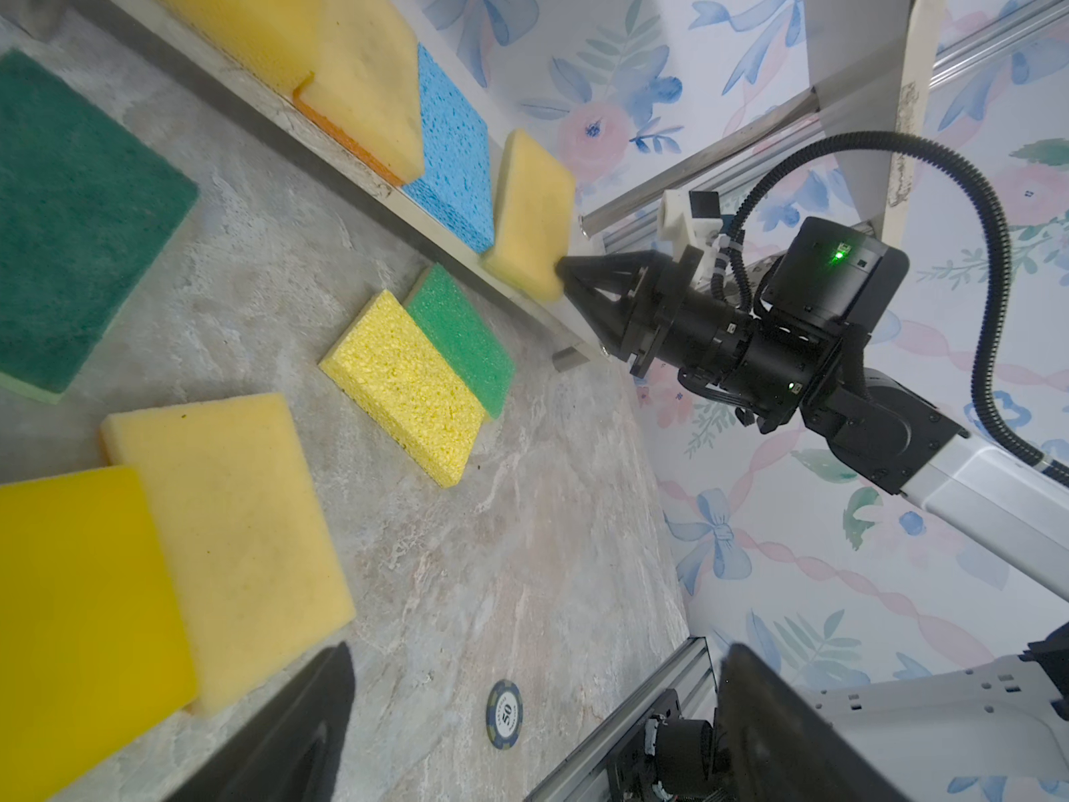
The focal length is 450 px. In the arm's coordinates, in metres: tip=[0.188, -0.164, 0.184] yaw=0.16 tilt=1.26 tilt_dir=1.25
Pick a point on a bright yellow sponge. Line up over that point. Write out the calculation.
Bright yellow sponge: at (31, 625)
Where the gripper would land: (195, 690)
Error right in the image ≈ -0.054 m
Error up in the image ≈ 0.014 m
Image right, in the arm's axes = (cos(yaw), sin(yaw)) = (cos(0.16), sin(0.16)) = (0.987, 0.159)
Image up, in the arm's axes = (-sin(yaw), cos(yaw)) = (-0.159, 0.987)
Move = error right × image right + error up × image up = -0.054 × (0.987, 0.159) + 0.014 × (-0.159, 0.987) = (-0.056, 0.005) m
Goal = tip + move = (0.188, -0.164) + (-0.056, 0.005) = (0.132, -0.159) m
Length of the move = √((-0.056)² + 0.005²) = 0.056 m
Lined up before the move (within 0.02 m)? 0.056 ≥ 0.02, so no
